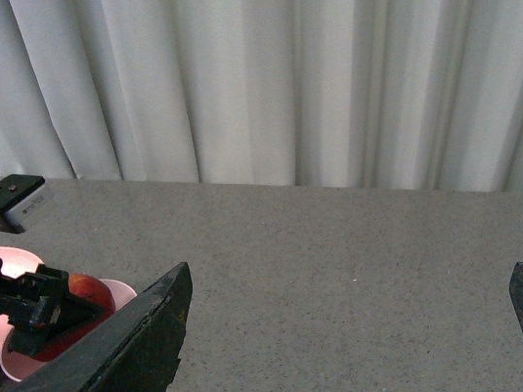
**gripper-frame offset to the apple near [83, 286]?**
left by 23.0 cm, down by 20.4 cm, forward by 19.8 cm

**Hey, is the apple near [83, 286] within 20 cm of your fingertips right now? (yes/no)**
no

